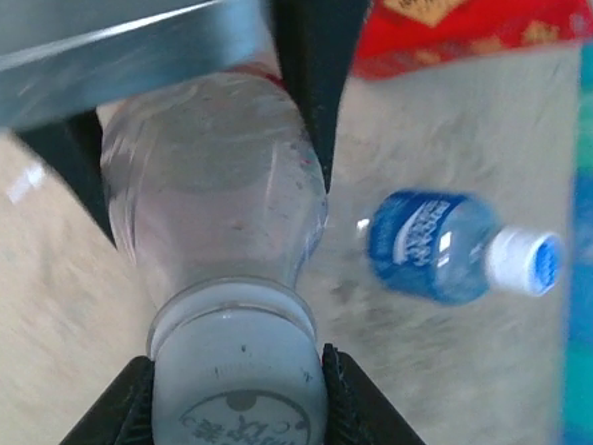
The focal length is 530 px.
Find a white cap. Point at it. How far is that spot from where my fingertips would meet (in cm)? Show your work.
Where the fingertips would meet: at (242, 381), depth ≈ 9.6 cm
White cap: at (270, 426), depth ≈ 6.6 cm
Forward = object depth - fingertip depth = 6.6 - 9.6 = -3.0 cm
Right of the fingertips ≈ 0.3 cm
Down from the fingertips ≈ -0.4 cm
Total distance = √(forward² + right² + down²) = √((-3.0)² + 0.3² + (-0.4)²) = 3.0 cm
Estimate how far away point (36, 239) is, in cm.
28.2
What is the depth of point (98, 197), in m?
0.144
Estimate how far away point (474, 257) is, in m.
0.268
